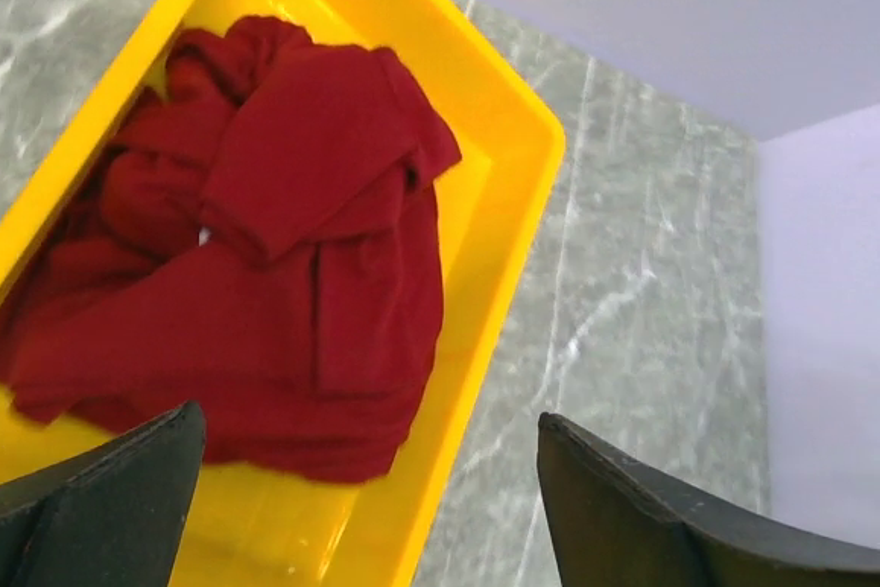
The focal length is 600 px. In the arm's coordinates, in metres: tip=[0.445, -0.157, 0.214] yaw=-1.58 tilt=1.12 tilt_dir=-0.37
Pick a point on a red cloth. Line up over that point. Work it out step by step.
Red cloth: pixel (291, 146)
Where the gripper would land: (158, 422)
Gap right in the image ≈ 0.032 m
Gap up in the image ≈ 0.128 m
Image right, in the arm's axes = (cos(yaw), sin(yaw)) = (cos(-1.58), sin(-1.58)) = (-0.009, -1.000)
Image up, in the arm's axes = (-sin(yaw), cos(yaw)) = (1.000, -0.009)
Move = gap right * image right + gap up * image up = 0.032 * (-0.009, -1.000) + 0.128 * (1.000, -0.009) = (0.128, -0.033) m
New position = tip + move = (0.445, -0.157) + (0.128, -0.033) = (0.573, -0.190) m
Length of the move = sqrt(0.128^2 + (-0.033)^2) = 0.132 m
Already lined up (within 0.02 m)? 0.132 >= 0.02, so no
